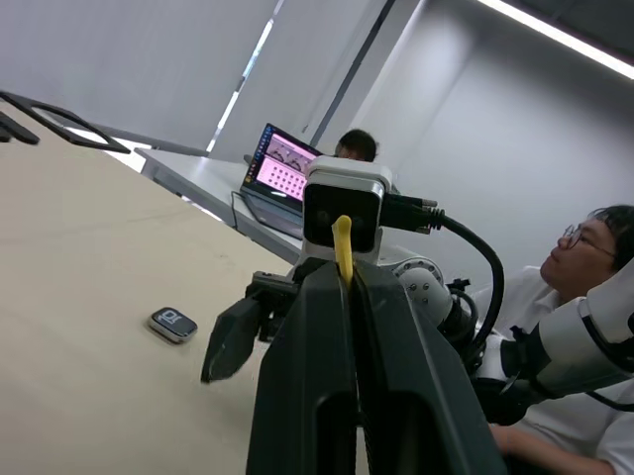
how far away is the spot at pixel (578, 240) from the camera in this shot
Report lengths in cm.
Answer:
approximately 87.4 cm
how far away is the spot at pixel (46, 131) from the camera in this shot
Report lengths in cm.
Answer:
approximately 66.3 cm
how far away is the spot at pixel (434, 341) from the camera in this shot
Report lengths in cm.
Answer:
approximately 6.6 cm
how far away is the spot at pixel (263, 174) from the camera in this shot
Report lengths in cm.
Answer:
approximately 126.2 cm
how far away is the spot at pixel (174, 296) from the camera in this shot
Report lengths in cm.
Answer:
approximately 41.4 cm
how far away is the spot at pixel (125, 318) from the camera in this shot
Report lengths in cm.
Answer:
approximately 34.1 cm
